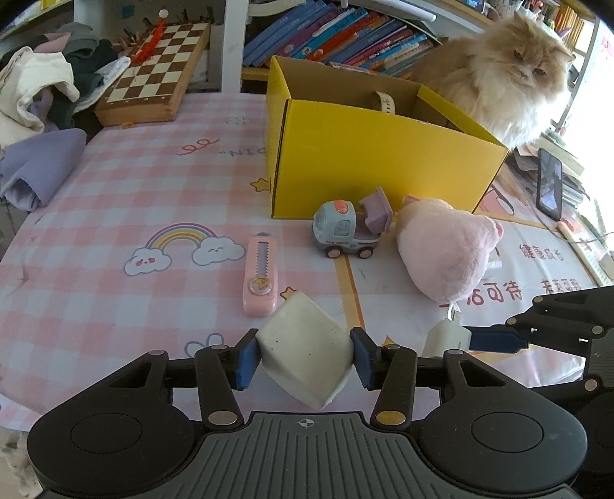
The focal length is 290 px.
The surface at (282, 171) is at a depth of 22.6 centimeters.
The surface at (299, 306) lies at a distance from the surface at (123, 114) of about 43.9 centimeters.
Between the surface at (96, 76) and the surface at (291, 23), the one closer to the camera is the surface at (96, 76).
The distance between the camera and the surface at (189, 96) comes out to 46.5 centimeters.
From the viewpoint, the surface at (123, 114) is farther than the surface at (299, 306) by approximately 19.4 centimeters.
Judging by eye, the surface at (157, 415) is 5.6 centimeters from the camera.
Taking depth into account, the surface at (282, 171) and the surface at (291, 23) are 50.2 centimeters apart.
